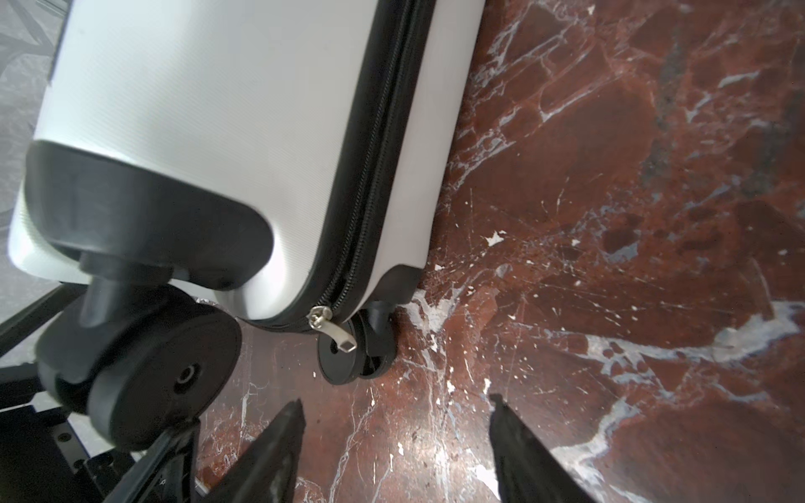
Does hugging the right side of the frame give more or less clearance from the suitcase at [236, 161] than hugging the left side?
More.
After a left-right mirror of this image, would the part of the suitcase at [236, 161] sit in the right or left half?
Right.
